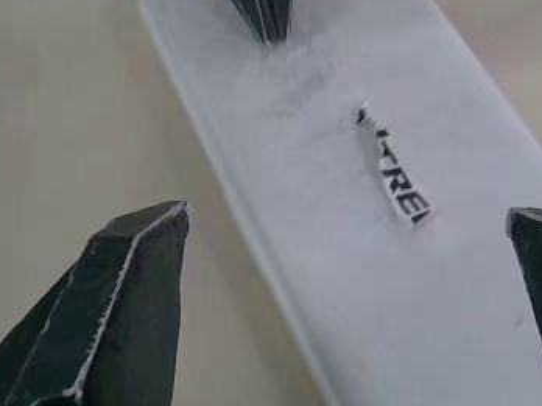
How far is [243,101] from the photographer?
20.9 cm

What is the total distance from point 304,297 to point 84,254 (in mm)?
118

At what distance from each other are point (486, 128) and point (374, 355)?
0.082 m

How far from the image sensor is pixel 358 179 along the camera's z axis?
19.8 centimetres

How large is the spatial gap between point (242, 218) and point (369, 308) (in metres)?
0.048

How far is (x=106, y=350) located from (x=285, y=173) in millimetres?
138

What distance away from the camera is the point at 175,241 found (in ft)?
0.316

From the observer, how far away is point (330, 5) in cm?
21.8

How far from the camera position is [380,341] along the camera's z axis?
7.11 inches

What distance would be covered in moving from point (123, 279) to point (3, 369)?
0.015 m

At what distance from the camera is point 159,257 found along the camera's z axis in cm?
8.7

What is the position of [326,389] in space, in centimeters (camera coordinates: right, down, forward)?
(1.6, 5.3, 17.8)

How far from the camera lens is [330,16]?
217 mm

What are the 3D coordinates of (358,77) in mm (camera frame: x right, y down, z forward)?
(30, -44, 209)

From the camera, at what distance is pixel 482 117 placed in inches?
7.88

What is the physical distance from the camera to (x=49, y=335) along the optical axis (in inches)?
2.61

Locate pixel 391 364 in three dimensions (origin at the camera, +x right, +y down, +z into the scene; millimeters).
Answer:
(35, 46, 178)
